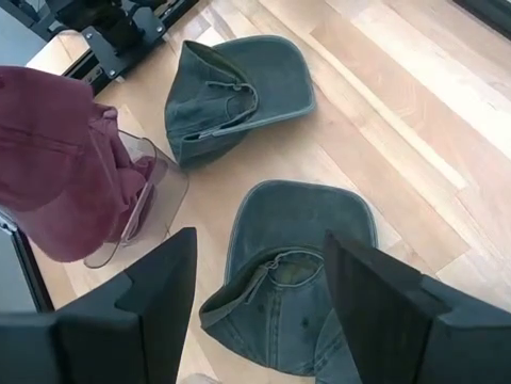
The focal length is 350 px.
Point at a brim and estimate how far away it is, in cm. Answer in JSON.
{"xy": [291, 211], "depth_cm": 41.5}
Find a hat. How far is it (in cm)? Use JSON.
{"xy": [242, 90], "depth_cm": 49.2}
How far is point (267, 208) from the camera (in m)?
0.410
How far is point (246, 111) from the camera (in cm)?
46.7
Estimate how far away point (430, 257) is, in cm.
38.3
